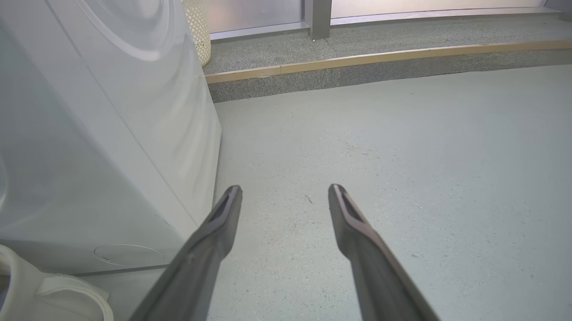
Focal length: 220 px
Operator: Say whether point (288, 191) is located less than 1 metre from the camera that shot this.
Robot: yes
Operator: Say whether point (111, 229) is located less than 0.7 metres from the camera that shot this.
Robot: yes
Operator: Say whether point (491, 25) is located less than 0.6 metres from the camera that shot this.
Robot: no
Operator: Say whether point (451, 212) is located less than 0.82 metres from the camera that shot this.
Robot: yes
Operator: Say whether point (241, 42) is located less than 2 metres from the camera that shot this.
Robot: yes
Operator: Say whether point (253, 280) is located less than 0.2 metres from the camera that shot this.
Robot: no
